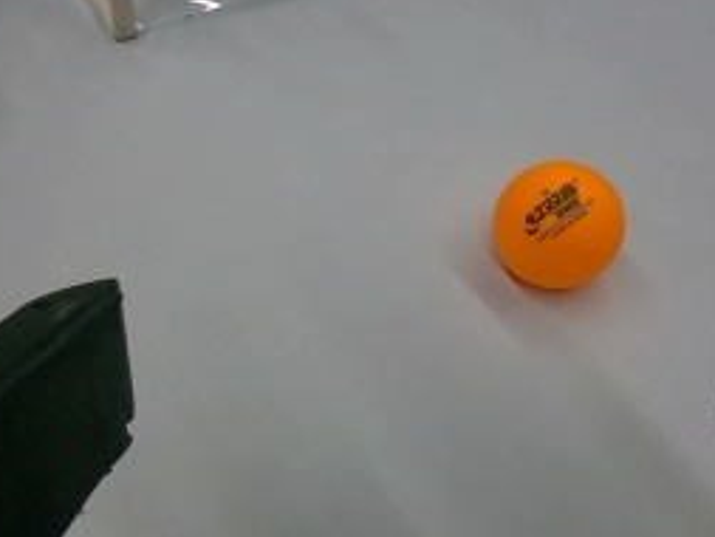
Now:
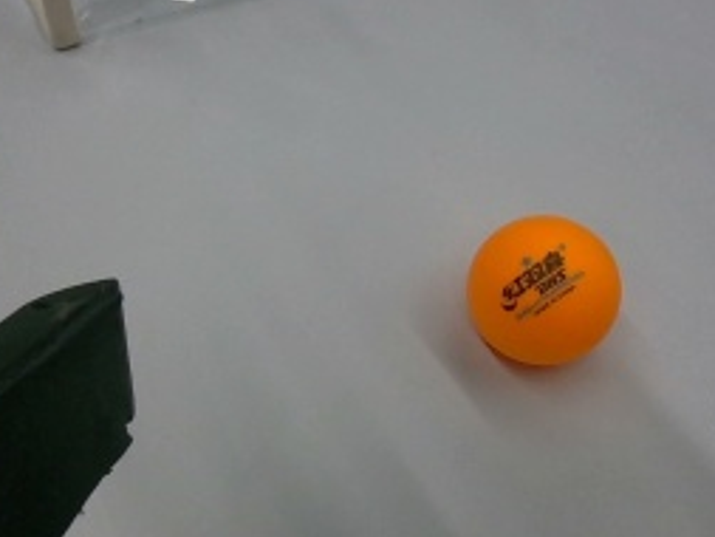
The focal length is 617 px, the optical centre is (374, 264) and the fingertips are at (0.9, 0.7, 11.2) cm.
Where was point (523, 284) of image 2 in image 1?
[543, 210]
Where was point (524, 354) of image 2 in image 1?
[541, 277]
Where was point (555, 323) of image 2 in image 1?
[570, 245]
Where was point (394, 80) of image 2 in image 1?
[415, 66]
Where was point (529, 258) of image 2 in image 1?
[548, 189]
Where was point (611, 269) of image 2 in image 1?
[617, 201]
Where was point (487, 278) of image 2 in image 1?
[511, 210]
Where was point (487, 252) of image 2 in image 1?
[511, 189]
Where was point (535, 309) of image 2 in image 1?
[554, 231]
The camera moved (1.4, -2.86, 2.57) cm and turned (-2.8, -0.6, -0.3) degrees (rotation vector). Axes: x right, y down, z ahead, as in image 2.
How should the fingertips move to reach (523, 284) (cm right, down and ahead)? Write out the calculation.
Match in image 1: (543, 210)
Lens distortion: small
Corrected for the turn = (543, 210) rotated by (2.8, 0.6, 0.3) degrees = (551, 180)
Shift in y = 180 − 284 = -104 px
Pixels from centre = 180 − 264 = -84 px
Depth = (focal length × move down − pixels from centre × move ahead) / shift = (617 × (-2.86) − (-84) × 2.57) / (-104) = (-1764.62 − (-215.88)) / (-104) = -1548.74 / (-104) = 14.9 cm
Right of the camera = (x − centre x) × depth / focal length = (523 − 374) × 14.9 / 617 = 3.6 cm
Down from the camera = (y − centre y) × depth / focal length = (284 − 264) × 14.9 / 617 = 0.5 cm
Offset = (right, down, depth) − fingertips = (3.6, 0.5, 14.9) − (0.9, 0.7, 11.2) = (2.7, -0.2, 3.7) cm
Is that point where the fingertips would close? no
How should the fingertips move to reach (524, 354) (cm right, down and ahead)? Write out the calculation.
Match in image 1: (541, 277)
Lens distortion: small
Corrected for the turn = (541, 277) rotated by (2.8, 0.6, 0.3) degrees = (548, 248)
Shift in y = 248 − 354 = -106 px
Pixels from centre = 248 − 264 = -16 px
Depth = (focal length × move down − pixels from centre × move ahead) / shift = (617 × (-2.86) − (-16) × 2.57) / (-106) = (-1764.62 − (-41.12)) / (-106) = -1723.5 / (-106) = 16.3 cm
Right of the camera = (x − centre x) × depth / focal length = (524 − 374) × 16.3 / 617 = 4.0 cm
Down from the camera = (y − centre y) × depth / focal length = (354 − 264) × 16.3 / 617 = 2.4 cm
Offset = (right, down, depth) − fingertips = (4.0, 2.4, 16.3) − (0.9, 0.7, 11.2) = (3.1, 1.7, 5.1) cm
Is that point where the fingertips would close? no
